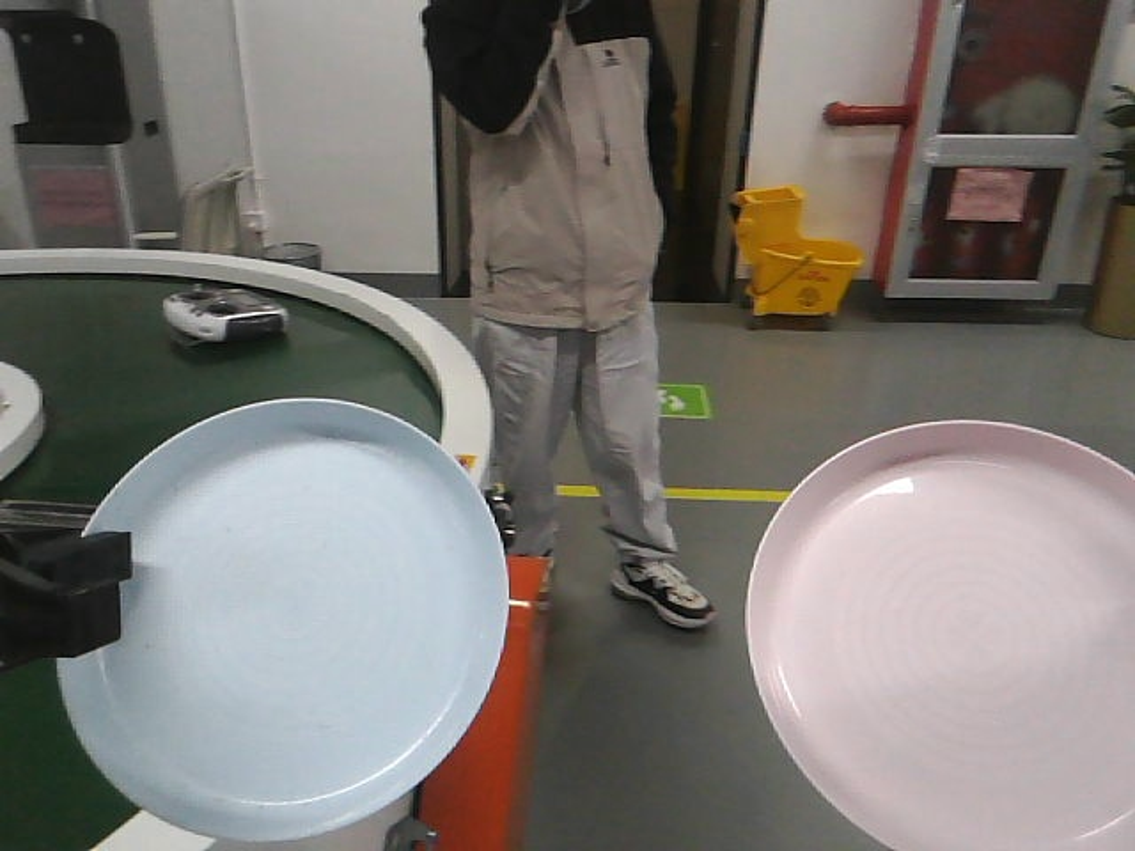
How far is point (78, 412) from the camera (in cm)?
120.3
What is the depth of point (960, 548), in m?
0.387
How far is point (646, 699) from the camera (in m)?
1.784
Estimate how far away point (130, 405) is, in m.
1.216
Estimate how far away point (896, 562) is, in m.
0.392
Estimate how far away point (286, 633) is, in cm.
38.3
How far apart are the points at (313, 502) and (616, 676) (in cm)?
153.5
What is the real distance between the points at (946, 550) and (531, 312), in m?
1.322
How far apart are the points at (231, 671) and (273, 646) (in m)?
0.020
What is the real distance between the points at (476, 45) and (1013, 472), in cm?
129.0
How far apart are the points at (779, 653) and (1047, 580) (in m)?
0.116
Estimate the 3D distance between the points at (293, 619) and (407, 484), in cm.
7.9
